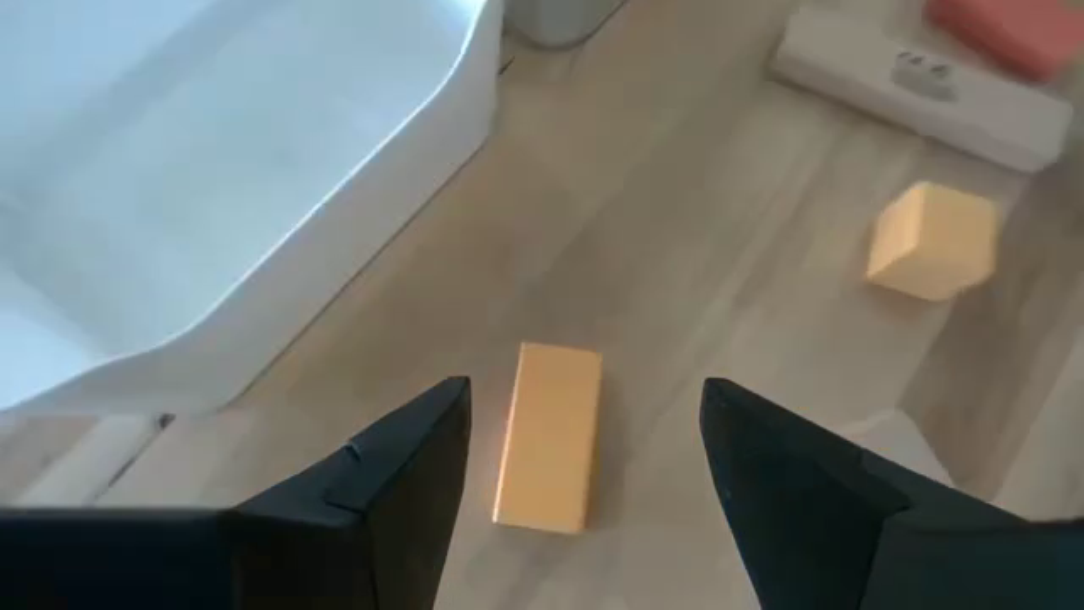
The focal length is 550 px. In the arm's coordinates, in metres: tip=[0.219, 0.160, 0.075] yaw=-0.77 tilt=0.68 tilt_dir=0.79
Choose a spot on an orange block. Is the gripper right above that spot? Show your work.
Orange block: pixel (544, 485)
Spot straight below the gripper: (576, 440)
Offset right in the image ≈ -0.011 m
Offset up in the image ≈ -0.013 m
Image right, in the arm's axes = (cos(yaw), sin(yaw)) = (cos(-0.77), sin(-0.77)) = (0.718, -0.696)
Image up, in the arm's axes = (-sin(yaw), cos(yaw)) = (0.696, 0.718)
Move = offset right × image right + offset up × image up = -0.011 × (0.718, -0.696) + (-0.013) × (0.696, 0.718) = (-0.017, -0.002) m
Goal = tip + move = (0.219, 0.160) + (-0.017, -0.002) = (0.202, 0.158) m
Distance to move = √((-0.017)² + (-0.002)²) = 0.017 m
Lined up (within 0.02 m)? 0.017 < 0.02, so yes
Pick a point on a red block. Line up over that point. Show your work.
Red block: pixel (1025, 33)
Spot straight below the gripper: (576, 440)
Offset right in the image ≈ 0.199 m
Offset up in the image ≈ 0.173 m
Image right, in the arm's axes = (cos(yaw), sin(yaw)) = (cos(-0.77), sin(-0.77)) = (0.718, -0.696)
Image up, in the arm's axes = (-sin(yaw), cos(yaw)) = (0.696, 0.718)
Move = offset right × image right + offset up × image up = 0.199 × (0.718, -0.696) + 0.173 × (0.696, 0.718) = (0.263, -0.014) m
Goal = tip + move = (0.219, 0.160) + (0.263, -0.014) = (0.482, 0.146) m
Distance to move = √(0.263² + (-0.014)²) = 0.263 m
Lined up before moving (within 0.02 m)? 0.263 ≥ 0.02, so no
